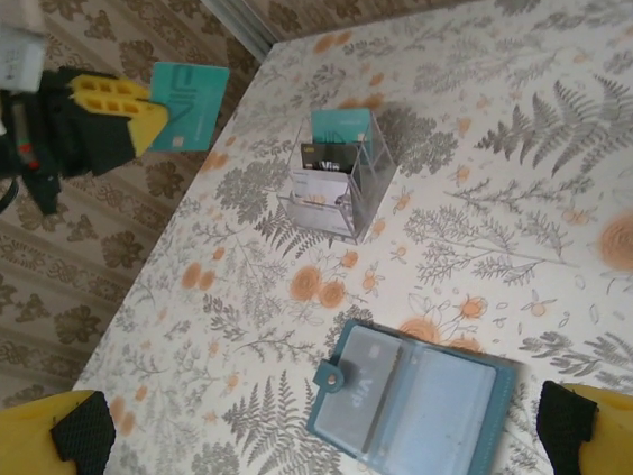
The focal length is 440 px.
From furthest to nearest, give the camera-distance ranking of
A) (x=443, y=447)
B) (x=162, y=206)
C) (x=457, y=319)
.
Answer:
(x=162, y=206), (x=457, y=319), (x=443, y=447)

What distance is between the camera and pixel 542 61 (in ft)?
1.347

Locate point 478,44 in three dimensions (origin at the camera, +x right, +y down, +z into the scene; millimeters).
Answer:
(176, -210, 473)

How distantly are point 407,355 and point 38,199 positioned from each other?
0.287 metres

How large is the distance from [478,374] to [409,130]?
274 millimetres

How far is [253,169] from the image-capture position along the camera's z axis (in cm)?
63.8

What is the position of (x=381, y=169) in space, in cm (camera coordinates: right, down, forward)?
(6.6, -7.0, 44.9)

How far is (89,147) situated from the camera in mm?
298

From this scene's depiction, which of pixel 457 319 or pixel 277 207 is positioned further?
pixel 277 207

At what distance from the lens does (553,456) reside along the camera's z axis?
89 millimetres

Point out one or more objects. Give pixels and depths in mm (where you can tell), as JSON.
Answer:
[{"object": "teal card", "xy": [187, 107], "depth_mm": 335}, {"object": "clear card stand", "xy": [333, 191]}]

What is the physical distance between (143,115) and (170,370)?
13.68 inches

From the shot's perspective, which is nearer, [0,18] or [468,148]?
[0,18]

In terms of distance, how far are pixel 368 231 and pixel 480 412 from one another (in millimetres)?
205

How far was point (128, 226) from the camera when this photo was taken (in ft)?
2.453

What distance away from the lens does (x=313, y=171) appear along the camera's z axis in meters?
0.459

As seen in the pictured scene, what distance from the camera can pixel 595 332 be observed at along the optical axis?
0.284 meters

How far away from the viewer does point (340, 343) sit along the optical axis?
1.306 feet
